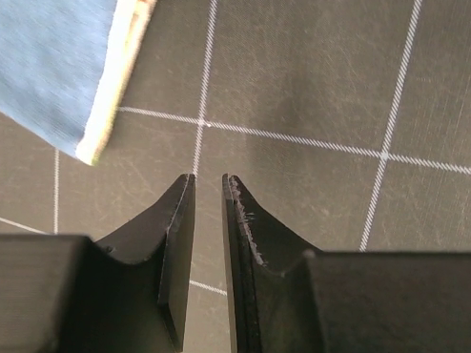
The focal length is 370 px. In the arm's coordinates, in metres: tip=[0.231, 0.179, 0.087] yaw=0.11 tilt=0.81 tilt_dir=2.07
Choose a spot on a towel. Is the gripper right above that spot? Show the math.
Towel: pixel (29, 8)
Spot straight below the gripper: (256, 153)
Gap right in the picture ≈ -0.149 m
Gap up in the picture ≈ 0.087 m
Picture right, in the arm's axes = (cos(yaw), sin(yaw)) = (cos(0.11), sin(0.11)) = (0.994, 0.110)
Picture up, in the arm's axes = (-sin(yaw), cos(yaw)) = (-0.110, 0.994)
Move = gap right × picture right + gap up × picture up = -0.149 × (0.994, 0.110) + 0.087 × (-0.110, 0.994) = (-0.158, 0.070) m
Target = tip + move = (0.231, 0.179) + (-0.158, 0.070) = (0.073, 0.249) m
Length of the move = √((-0.158)² + 0.070²) = 0.173 m
Lined up (within 0.02 m)? 0.173 ≥ 0.02, so no
